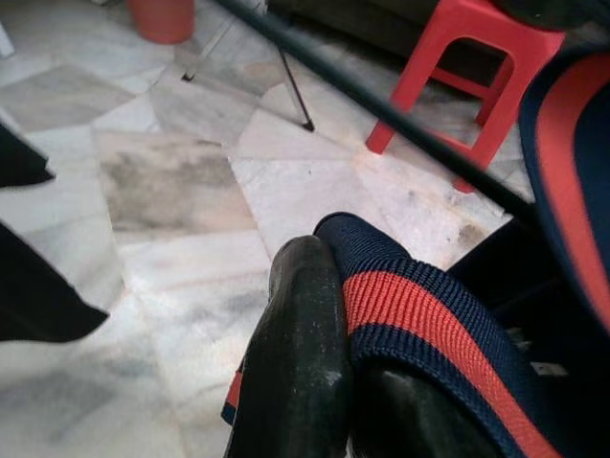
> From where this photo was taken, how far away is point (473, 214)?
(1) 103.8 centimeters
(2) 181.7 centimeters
(1) 103.8 centimeters
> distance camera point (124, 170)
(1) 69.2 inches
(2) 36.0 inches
(2) 36.0 inches
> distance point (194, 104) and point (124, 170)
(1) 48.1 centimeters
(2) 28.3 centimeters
(2) 28.3 centimeters
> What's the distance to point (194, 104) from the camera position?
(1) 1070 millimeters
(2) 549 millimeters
(1) 1070 millimeters
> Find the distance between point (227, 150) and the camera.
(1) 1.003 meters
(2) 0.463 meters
(1) 1.003 meters
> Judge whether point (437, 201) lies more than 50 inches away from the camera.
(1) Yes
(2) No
(2) No
